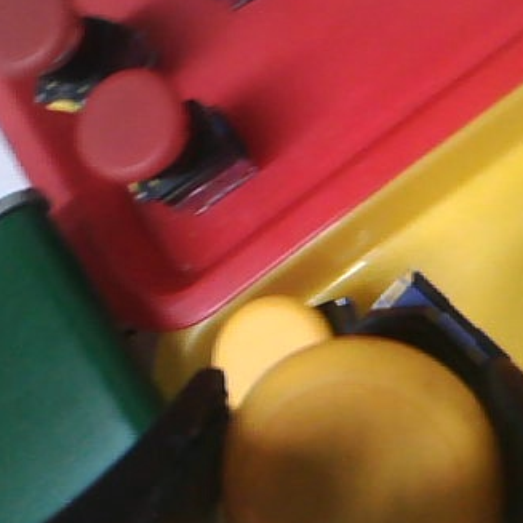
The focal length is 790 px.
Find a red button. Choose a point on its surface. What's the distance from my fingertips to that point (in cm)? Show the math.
Where the fingertips would meet: pixel (370, 427), depth ≈ 11.7 cm
Red button: pixel (133, 122), depth ≈ 26.2 cm
Forward = object depth − fingertip depth = 26.2 − 11.7 = 14.5 cm
Right of the fingertips ≈ -7.5 cm
Down from the fingertips ≈ -6.2 cm
Straight-line distance = √(forward² + right² + down²) = √(14.5² + (-7.5)² + (-6.2)²) = 17.5 cm
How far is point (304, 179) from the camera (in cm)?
32.6
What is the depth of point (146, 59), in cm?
33.9
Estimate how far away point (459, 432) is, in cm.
9.6
